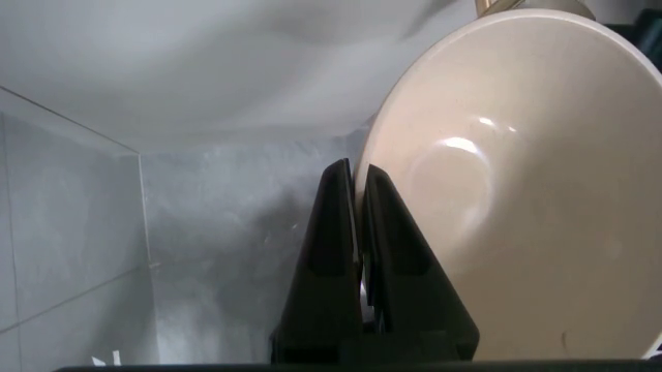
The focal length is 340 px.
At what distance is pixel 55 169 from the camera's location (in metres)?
0.400

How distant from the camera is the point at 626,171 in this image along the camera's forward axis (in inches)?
5.83

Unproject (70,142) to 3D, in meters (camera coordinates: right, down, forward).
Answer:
(-0.343, -0.064, 0.439)

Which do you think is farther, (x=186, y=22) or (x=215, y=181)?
(x=215, y=181)

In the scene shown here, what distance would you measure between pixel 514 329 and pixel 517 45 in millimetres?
125

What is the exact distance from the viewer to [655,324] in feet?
0.434

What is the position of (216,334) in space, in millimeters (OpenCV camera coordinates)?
(-251, 318, 739)

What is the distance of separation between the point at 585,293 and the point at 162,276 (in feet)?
2.437

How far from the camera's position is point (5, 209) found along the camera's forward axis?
31.2 centimetres

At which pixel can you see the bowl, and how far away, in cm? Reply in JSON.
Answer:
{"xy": [516, 195], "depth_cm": 17.6}

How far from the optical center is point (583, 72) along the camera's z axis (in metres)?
0.136

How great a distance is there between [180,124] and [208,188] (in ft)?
0.912

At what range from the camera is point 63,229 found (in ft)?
1.326

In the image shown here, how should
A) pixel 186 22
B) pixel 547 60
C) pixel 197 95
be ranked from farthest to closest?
pixel 197 95 > pixel 186 22 > pixel 547 60

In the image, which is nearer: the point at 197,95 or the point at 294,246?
the point at 197,95

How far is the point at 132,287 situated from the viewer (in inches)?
23.75

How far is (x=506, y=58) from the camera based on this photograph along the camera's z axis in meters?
0.136

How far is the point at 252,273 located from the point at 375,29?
61.4 cm
